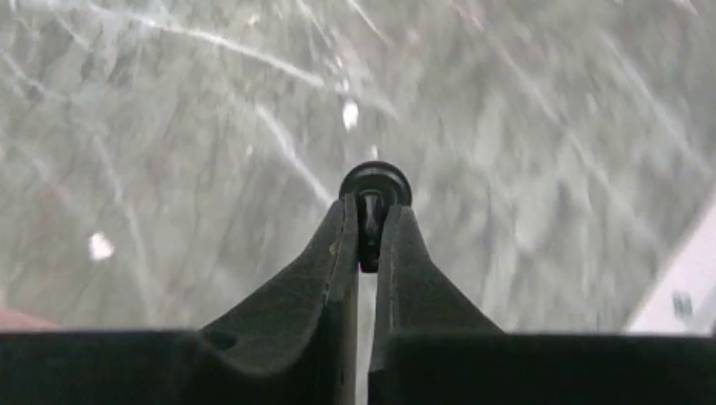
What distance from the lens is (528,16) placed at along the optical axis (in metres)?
0.21

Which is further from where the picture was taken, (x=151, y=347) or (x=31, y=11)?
(x=31, y=11)

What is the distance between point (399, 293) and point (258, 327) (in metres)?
0.02

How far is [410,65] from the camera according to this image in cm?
22.3

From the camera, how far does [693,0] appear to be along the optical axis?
205 millimetres

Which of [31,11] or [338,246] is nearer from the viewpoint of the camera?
[338,246]

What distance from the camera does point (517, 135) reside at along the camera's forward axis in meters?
0.22

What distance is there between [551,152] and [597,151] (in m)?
0.01

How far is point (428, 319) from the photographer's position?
8.4 cm

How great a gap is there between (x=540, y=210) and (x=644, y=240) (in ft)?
0.12

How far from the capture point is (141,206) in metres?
0.25

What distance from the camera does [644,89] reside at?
21.4 cm

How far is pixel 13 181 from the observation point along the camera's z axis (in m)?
0.25

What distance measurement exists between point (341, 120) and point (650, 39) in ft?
0.35

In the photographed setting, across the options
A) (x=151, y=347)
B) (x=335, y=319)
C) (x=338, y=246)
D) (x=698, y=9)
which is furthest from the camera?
(x=698, y=9)

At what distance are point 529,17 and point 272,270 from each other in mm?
127

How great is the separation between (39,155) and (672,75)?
0.23 m

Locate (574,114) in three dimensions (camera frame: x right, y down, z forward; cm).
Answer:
(7.3, -3.0, 21.9)

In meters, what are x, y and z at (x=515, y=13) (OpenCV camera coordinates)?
(0.053, -0.063, 0.214)

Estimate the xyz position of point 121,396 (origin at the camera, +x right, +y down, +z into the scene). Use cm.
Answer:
(-1.1, 0.9, 3.3)

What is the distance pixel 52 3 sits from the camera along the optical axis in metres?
0.23

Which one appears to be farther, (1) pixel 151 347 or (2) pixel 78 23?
(2) pixel 78 23

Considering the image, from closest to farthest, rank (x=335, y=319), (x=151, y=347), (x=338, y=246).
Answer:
(x=151, y=347) → (x=335, y=319) → (x=338, y=246)
